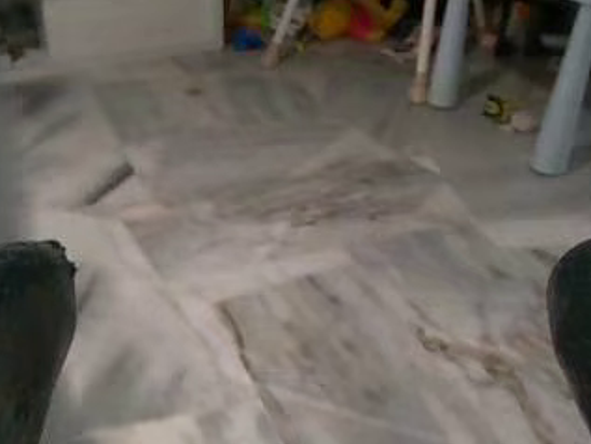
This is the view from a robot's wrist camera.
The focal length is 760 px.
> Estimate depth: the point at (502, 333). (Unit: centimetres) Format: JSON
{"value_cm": 133.7}
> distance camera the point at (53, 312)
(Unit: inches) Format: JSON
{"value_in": 3.6}
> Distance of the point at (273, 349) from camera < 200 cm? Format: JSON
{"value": true}
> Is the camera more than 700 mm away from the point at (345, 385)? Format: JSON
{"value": true}
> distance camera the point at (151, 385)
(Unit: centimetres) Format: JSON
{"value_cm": 119.3}
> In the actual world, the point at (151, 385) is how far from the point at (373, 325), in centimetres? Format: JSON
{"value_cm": 40.2}
